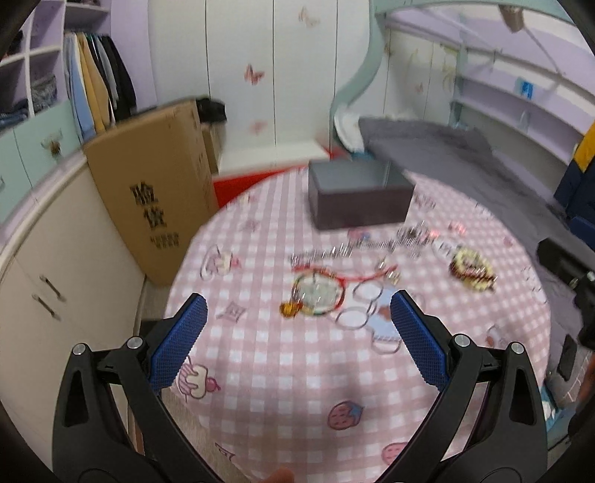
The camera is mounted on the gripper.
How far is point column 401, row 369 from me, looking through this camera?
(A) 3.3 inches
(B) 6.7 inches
B
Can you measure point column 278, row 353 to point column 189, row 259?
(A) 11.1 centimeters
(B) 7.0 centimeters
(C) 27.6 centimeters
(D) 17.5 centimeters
D
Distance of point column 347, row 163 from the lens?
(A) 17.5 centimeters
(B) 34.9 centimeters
B
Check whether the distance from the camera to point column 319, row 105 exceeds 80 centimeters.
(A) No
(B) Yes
B
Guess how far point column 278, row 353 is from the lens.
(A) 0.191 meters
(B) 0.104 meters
A
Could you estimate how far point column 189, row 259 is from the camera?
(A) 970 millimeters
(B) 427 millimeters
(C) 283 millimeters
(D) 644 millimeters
C
